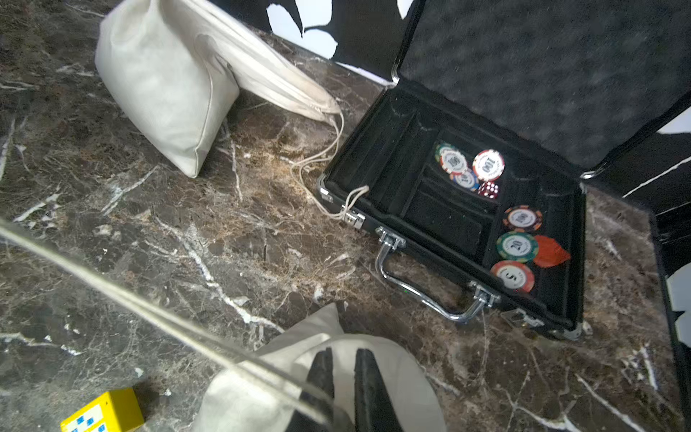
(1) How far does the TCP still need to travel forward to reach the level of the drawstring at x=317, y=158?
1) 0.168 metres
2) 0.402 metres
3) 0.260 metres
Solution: 3
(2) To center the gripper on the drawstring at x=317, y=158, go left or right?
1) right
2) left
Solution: 2
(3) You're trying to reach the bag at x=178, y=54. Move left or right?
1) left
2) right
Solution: 1
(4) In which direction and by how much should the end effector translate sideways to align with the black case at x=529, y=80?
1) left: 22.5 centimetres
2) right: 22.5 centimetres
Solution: 2
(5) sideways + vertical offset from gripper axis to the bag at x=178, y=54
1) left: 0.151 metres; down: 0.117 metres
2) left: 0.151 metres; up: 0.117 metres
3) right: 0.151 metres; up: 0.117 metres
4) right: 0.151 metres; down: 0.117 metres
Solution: 2
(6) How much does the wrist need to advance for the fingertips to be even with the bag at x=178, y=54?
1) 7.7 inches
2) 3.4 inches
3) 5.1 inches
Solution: 1
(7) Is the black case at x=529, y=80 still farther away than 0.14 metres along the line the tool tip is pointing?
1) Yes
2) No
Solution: 1
